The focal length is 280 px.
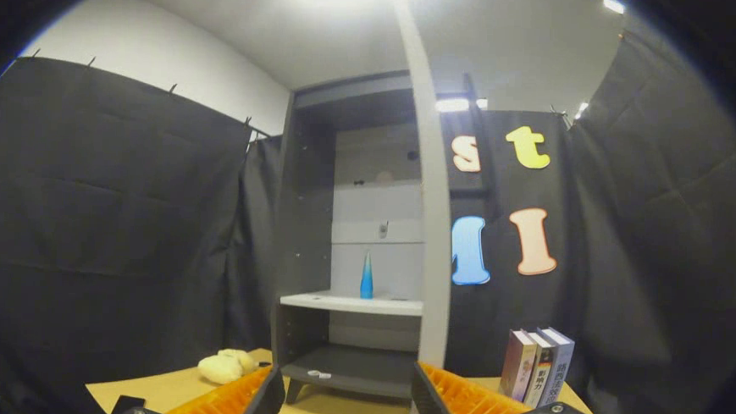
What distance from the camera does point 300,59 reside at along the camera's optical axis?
2.404m

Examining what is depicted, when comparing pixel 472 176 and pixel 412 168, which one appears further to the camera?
pixel 472 176

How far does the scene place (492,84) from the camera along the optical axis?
246.4cm

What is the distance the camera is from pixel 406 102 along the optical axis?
754 millimetres

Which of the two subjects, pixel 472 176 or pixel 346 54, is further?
pixel 346 54

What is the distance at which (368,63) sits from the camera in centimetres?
252.6

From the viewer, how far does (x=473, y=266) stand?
109.0 centimetres

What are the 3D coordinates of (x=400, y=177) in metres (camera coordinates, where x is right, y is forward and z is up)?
(0.101, 0.869, 0.109)

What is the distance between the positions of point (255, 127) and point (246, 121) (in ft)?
0.389

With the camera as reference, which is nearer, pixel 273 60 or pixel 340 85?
pixel 340 85

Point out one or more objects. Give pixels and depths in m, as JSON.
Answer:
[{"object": "cabinet", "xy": [312, 230], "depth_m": 0.772}, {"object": "toy", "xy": [225, 367], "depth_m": 0.559}, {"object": "white shelf", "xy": [351, 303], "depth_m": 0.545}]

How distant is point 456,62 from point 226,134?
224.1cm

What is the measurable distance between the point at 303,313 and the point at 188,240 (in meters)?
0.817

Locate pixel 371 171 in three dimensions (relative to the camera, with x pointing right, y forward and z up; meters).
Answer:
(0.012, 0.909, 0.136)

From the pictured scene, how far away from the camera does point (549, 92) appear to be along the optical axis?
227.0cm

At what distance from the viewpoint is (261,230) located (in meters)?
1.330

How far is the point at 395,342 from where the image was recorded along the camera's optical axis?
77.6 cm

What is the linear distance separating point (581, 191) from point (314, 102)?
46.47 inches
